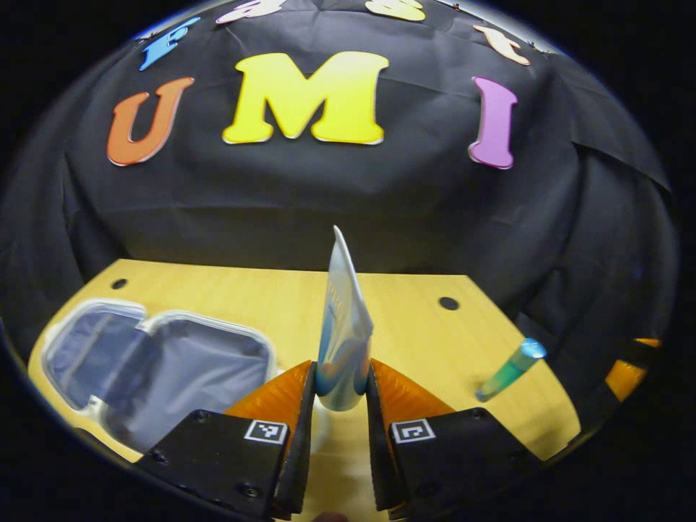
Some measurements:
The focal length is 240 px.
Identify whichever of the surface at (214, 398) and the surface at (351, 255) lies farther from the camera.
The surface at (351, 255).

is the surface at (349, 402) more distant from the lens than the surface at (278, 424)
Yes

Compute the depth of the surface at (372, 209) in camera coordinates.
Maybe 52 cm.

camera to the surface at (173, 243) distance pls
It's 50 cm away.

